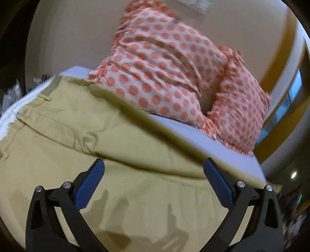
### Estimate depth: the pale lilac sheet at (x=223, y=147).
42.8 cm

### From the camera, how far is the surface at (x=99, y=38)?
35.8 cm

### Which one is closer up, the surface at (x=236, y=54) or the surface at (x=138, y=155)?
the surface at (x=138, y=155)

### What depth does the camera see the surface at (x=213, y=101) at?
54.0 cm

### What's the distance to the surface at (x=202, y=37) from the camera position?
32.7 cm

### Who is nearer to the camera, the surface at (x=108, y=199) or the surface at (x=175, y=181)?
the surface at (x=108, y=199)

